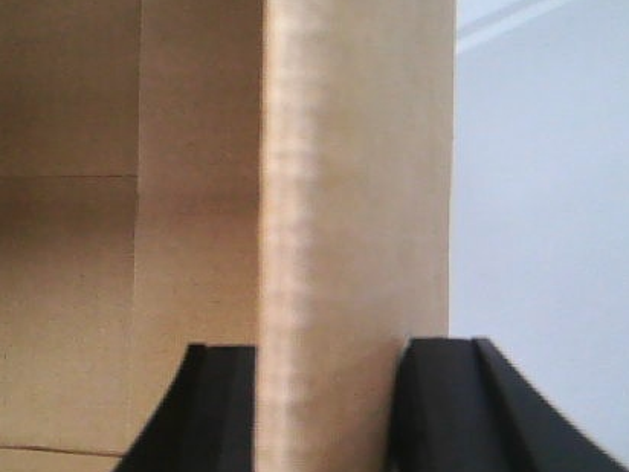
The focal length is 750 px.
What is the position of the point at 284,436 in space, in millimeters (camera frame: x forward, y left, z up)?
(75, 3, -19)

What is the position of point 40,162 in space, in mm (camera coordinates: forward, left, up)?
(374, 132, 36)

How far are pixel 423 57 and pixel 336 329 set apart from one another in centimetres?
7.0

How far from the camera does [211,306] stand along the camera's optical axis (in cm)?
33.9

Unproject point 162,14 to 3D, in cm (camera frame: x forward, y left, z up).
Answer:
(35.3, 7.0, 10.3)

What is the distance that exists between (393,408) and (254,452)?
0.025 metres

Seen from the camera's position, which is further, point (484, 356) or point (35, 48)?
point (35, 48)

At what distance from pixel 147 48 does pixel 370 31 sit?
29.1cm

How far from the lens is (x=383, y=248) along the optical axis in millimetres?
105

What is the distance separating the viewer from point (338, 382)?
8.1cm

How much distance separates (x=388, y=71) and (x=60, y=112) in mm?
287

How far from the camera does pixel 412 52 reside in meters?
0.123

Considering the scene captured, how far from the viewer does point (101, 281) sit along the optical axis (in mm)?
362

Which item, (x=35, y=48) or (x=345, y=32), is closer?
(x=345, y=32)

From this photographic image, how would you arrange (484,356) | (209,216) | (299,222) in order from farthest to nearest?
(209,216) → (484,356) → (299,222)

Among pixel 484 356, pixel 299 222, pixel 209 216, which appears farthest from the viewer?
pixel 209 216

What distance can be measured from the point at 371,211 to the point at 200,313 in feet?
0.821

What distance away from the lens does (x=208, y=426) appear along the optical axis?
9.3 centimetres

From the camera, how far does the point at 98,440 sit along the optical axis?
35.2cm

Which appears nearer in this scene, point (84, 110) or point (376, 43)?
point (376, 43)

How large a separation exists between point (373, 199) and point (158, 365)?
0.273 m

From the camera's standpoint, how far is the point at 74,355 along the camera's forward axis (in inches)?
14.12

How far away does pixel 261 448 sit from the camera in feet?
0.251
